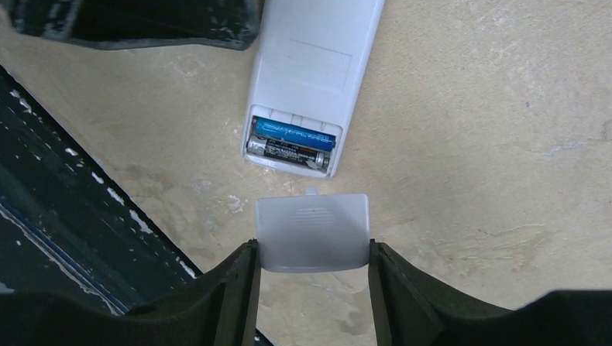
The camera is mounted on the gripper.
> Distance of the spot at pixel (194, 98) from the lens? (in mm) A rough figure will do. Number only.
191
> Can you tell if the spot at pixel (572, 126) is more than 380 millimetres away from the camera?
No
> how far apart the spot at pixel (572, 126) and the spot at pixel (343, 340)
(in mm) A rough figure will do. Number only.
203
